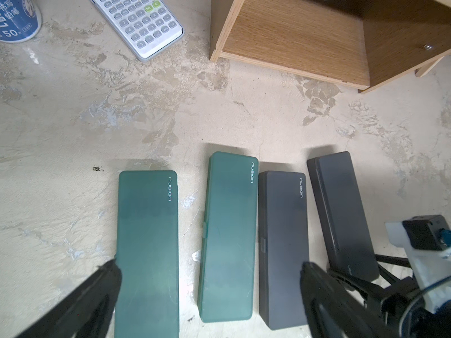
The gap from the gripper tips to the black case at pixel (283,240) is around 19.9 cm.
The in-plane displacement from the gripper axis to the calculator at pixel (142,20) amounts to 9.4 cm to the left and 13.5 cm up.
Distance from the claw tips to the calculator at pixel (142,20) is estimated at 29.9 cm.
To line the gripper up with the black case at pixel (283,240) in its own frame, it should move 9.9 cm to the right and 11.8 cm down.
